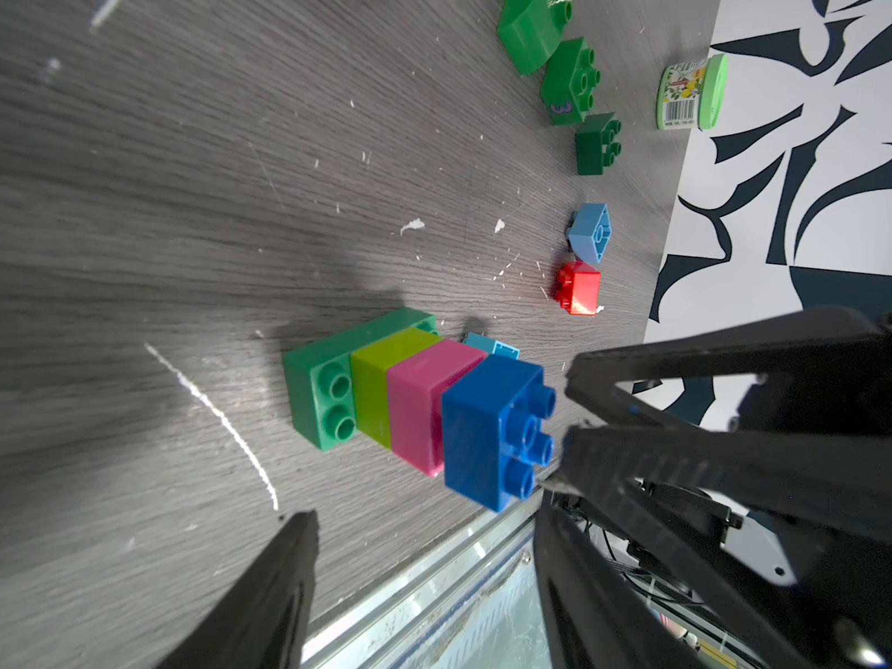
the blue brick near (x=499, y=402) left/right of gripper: right
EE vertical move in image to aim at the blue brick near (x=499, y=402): up
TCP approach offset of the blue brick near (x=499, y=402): 0.7in
